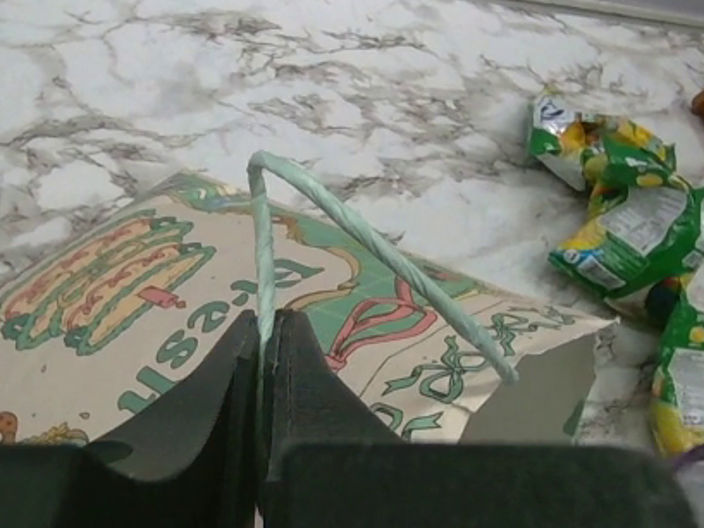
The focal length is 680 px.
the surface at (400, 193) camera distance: 21.8 in
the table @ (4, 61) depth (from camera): 19.1 in
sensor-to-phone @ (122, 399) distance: no phone visible
